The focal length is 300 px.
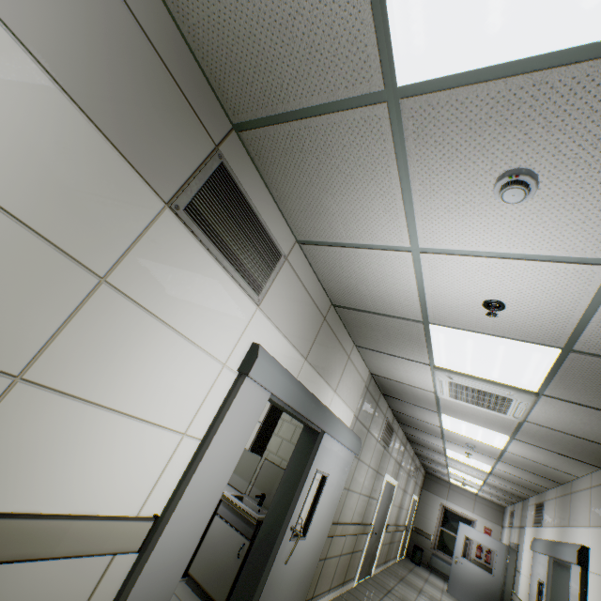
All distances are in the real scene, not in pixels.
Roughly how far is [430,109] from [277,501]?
377 cm

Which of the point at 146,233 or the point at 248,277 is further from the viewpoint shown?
the point at 248,277

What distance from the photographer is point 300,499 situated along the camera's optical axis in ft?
10.8

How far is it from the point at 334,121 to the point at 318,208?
0.65 m

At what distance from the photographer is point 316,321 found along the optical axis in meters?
3.14

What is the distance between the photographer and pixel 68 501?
4.70 ft

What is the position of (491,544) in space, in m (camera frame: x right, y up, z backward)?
(6.06, -7.73, -9.53)

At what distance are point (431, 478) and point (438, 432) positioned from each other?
31.1 feet

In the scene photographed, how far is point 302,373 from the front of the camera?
10.1 ft

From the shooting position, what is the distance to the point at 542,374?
2.67 metres

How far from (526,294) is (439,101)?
138cm

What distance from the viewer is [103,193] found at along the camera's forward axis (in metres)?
1.35

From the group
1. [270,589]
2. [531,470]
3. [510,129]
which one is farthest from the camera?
[531,470]

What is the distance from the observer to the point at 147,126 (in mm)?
1456

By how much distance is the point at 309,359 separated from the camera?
3137mm

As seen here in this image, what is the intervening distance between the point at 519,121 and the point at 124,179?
1.72 metres

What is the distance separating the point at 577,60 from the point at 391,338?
2695 millimetres

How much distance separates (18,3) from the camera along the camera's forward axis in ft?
3.42

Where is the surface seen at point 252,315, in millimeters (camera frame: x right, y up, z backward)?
(-369, -111, -2293)

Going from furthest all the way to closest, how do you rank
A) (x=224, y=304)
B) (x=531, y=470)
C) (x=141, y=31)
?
(x=531, y=470), (x=224, y=304), (x=141, y=31)

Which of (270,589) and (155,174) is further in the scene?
(270,589)

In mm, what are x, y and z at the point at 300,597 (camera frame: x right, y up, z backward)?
(-6, -3692, -3732)
